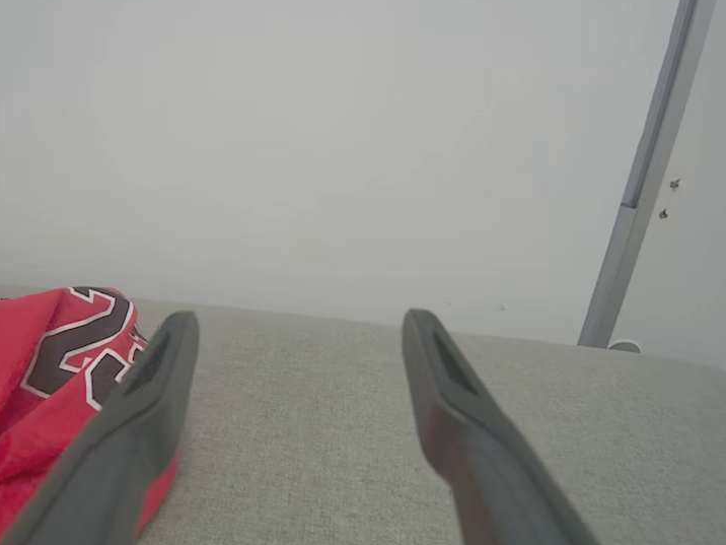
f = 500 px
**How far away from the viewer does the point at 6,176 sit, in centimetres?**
about 58.0cm

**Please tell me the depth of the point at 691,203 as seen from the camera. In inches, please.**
about 26.8in

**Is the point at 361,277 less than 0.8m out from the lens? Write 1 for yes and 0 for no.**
1

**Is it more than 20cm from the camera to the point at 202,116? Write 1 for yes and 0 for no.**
1

